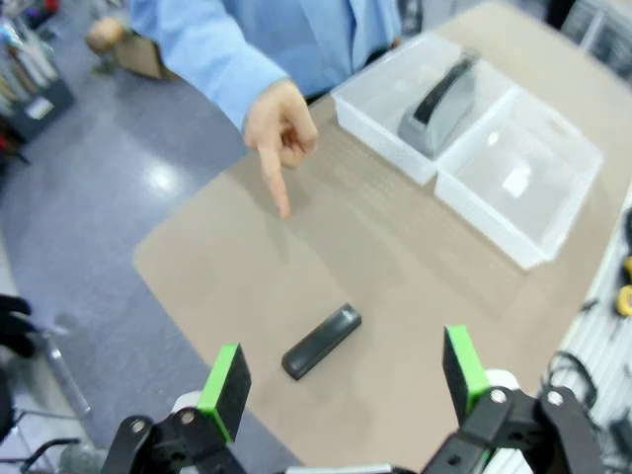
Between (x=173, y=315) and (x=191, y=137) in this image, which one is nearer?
(x=173, y=315)

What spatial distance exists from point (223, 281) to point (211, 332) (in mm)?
76

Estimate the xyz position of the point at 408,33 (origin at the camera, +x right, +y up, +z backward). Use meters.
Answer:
(0.565, 1.310, -1.928)

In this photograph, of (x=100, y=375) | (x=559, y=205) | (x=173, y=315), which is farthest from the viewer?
(x=100, y=375)

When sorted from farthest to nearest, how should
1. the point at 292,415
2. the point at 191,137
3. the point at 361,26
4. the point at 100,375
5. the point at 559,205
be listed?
the point at 191,137
the point at 100,375
the point at 361,26
the point at 559,205
the point at 292,415

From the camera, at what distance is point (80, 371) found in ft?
4.286

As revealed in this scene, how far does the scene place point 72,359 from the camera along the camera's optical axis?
132.8 centimetres

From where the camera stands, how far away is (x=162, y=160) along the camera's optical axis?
1762 millimetres

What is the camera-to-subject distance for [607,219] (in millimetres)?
520

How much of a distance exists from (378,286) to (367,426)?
0.193 metres

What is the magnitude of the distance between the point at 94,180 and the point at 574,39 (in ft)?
11.450

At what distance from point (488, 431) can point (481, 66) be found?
2.274 ft

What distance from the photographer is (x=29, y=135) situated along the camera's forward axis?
1941mm

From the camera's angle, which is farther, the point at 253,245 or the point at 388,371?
the point at 253,245

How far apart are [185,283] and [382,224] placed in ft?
1.024

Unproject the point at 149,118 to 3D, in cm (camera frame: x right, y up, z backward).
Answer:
(-101.5, 75.3, -191.2)

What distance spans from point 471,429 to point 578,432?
0.034 m

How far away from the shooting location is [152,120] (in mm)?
1897

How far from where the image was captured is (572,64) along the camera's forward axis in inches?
27.81

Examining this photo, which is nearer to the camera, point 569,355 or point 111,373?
point 569,355

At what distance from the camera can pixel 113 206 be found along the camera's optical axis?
5.457ft

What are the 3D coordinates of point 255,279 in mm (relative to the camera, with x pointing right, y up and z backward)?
(-90, -54, -511)

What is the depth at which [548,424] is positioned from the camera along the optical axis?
0.083 metres
